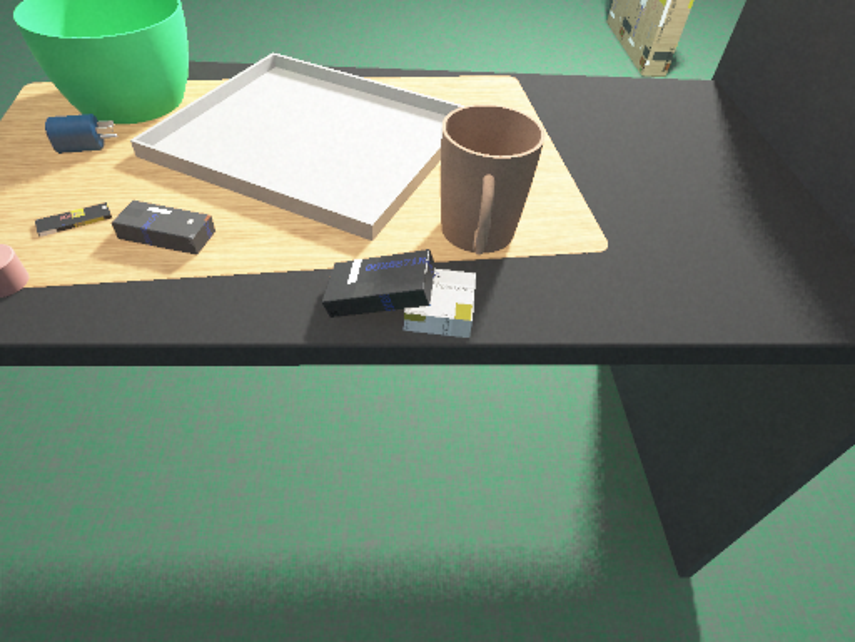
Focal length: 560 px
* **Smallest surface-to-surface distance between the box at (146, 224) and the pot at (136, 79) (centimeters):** 17
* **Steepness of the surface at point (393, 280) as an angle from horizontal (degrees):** 19
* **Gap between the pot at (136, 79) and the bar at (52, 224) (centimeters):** 15
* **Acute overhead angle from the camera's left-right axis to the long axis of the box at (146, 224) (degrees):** 13
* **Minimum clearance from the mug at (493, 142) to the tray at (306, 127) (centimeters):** 4
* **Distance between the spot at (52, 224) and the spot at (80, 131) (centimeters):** 13
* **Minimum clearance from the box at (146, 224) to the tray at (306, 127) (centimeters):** 6
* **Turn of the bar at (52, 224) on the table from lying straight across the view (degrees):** 31
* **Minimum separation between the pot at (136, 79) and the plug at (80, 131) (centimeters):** 2
